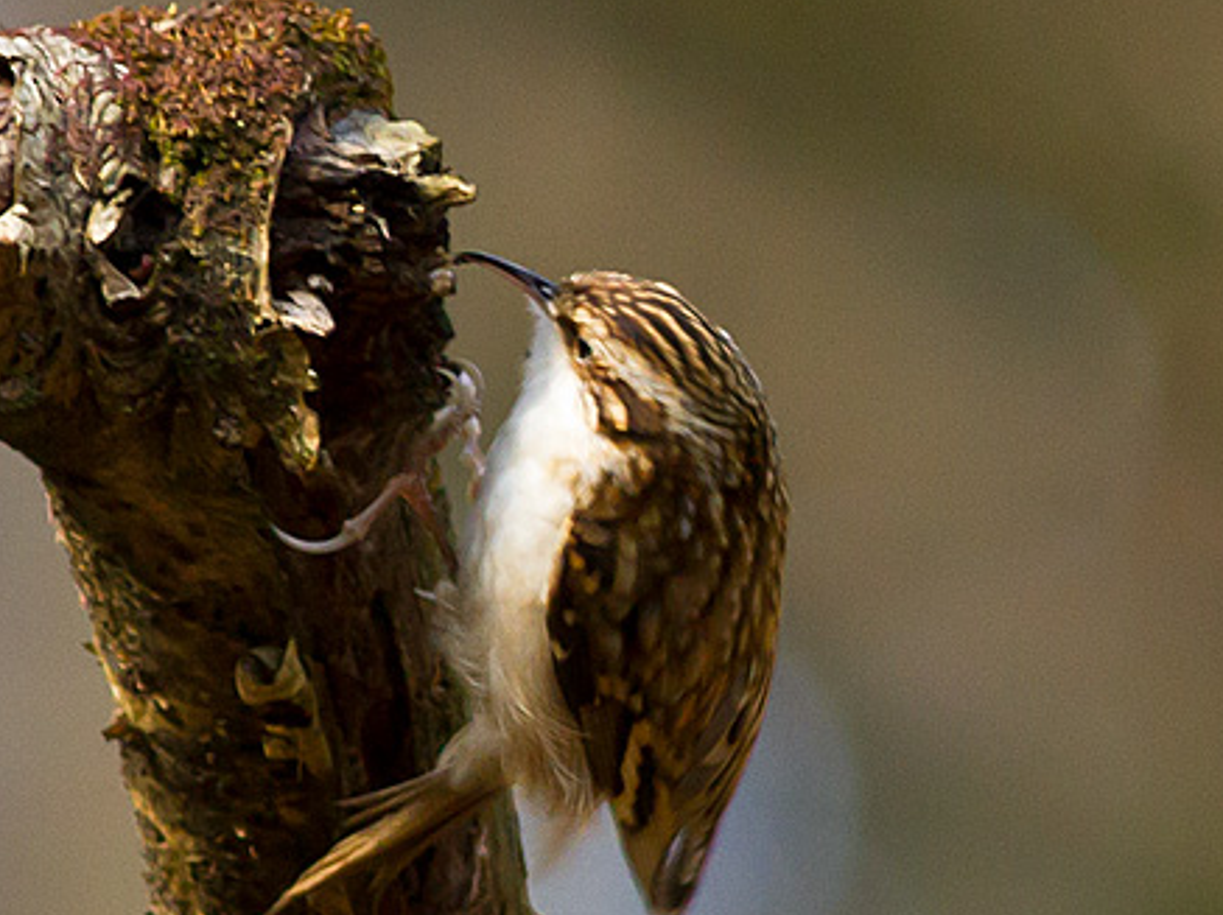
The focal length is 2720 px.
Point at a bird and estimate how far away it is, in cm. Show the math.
Pixel: (603, 594)
Edge pixels: (552, 812), (675, 292)
Span in the image = sqrt((675 - 552)**2 + (812 - 292)**2) = 534 px
Real span ~ 6.1 cm
Depth = focal length * real span / span in the image = 2720 * 6.1 / 534 = 31.1 cm
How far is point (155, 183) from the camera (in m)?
0.225
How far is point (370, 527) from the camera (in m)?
0.245
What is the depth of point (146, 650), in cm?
24.7
